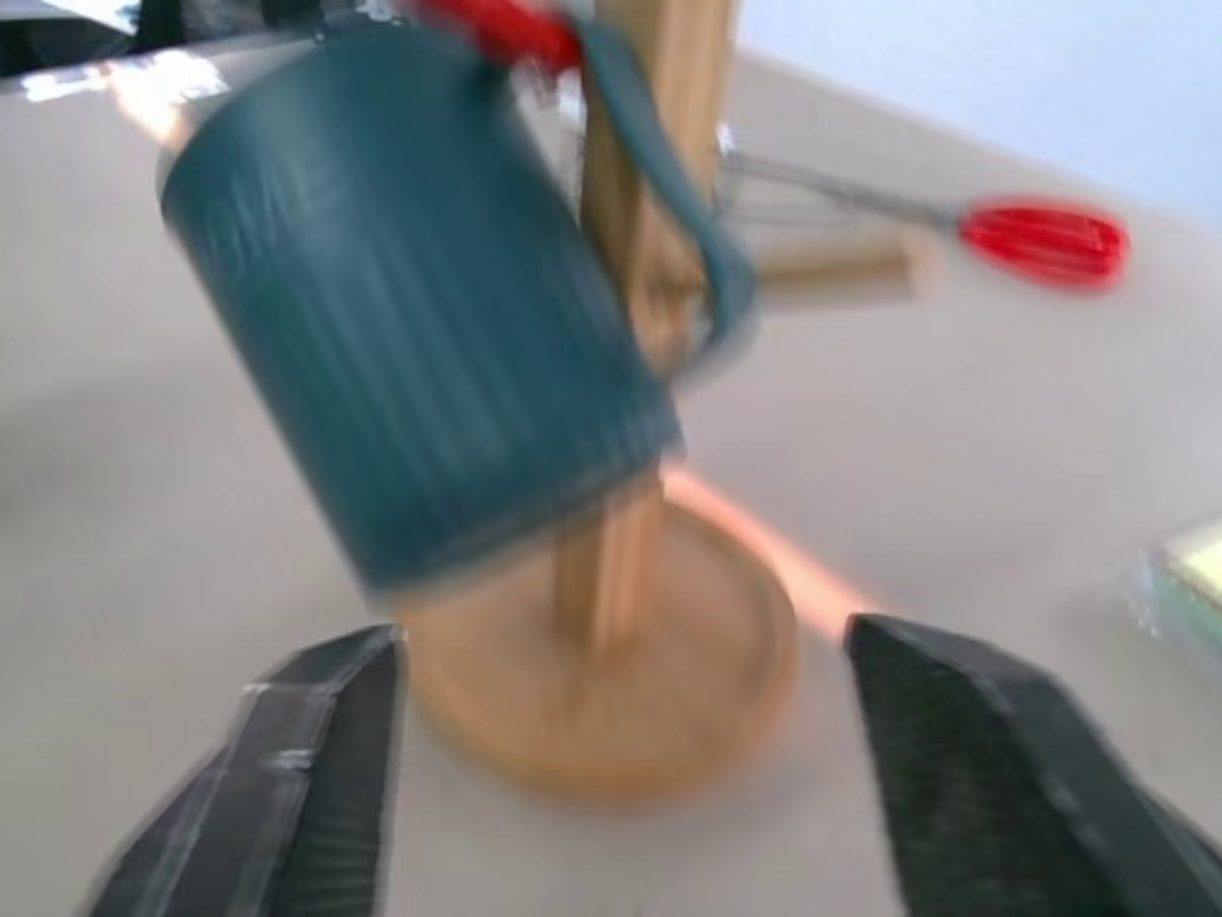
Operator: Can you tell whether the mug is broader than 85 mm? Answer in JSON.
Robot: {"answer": false}
